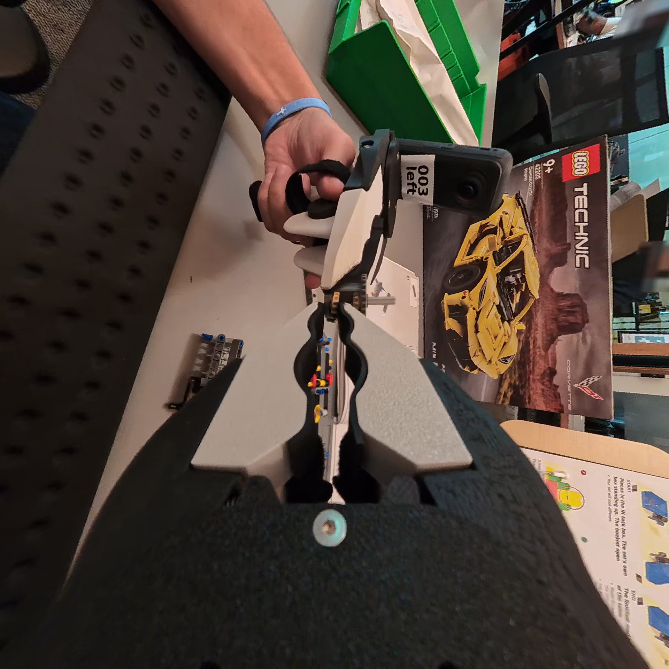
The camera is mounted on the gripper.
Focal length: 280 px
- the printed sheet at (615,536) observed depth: 14.8 in.
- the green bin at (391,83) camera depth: 14.0 in.
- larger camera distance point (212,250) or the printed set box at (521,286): The printed set box at (521,286).
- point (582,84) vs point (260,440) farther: Point (582,84).
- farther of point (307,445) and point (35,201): Point (35,201).
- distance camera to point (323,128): 8.2 in.
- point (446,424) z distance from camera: 2.9 in.
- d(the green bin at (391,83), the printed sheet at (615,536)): 26.1 in.
